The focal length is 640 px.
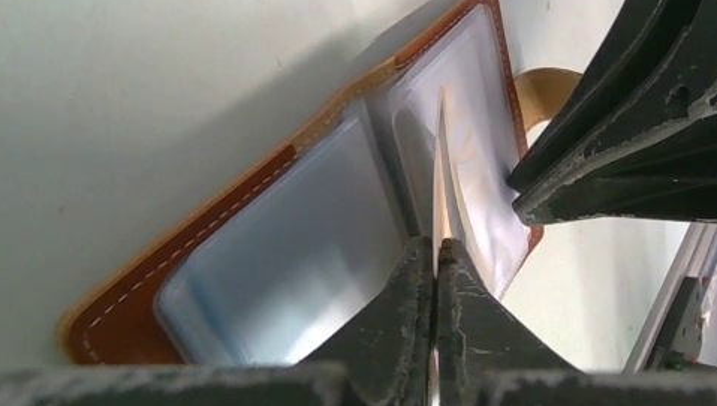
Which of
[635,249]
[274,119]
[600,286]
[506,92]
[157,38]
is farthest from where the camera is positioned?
[635,249]

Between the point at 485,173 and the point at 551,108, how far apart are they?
52 mm

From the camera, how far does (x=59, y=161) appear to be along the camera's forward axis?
11.3cm

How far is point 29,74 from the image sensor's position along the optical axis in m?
0.107

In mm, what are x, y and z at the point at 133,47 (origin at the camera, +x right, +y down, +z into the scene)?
(-40, -28, 120)

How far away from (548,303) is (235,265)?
0.176 metres

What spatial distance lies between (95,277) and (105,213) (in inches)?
0.45

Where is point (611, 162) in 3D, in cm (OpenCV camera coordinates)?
(7.3, -1.2, 17.8)

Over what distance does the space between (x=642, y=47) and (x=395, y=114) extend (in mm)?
70

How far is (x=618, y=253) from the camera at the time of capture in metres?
0.335

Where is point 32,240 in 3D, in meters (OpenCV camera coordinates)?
(-0.052, 0.006, 0.111)

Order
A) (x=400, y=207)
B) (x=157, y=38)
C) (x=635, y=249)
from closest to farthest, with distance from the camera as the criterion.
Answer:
(x=157, y=38) → (x=400, y=207) → (x=635, y=249)

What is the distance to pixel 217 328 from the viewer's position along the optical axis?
0.126 m

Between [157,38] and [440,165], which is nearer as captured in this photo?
[157,38]

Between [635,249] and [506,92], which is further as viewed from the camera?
[635,249]

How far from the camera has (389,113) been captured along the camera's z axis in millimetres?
161

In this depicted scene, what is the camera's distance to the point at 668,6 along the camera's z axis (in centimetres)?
15.3

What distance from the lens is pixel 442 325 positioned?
0.093 meters

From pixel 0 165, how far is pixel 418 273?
0.226 feet

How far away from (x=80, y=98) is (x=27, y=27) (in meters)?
0.013

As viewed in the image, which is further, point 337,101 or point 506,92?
point 506,92

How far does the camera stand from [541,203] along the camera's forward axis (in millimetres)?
199

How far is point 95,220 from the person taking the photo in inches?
4.66
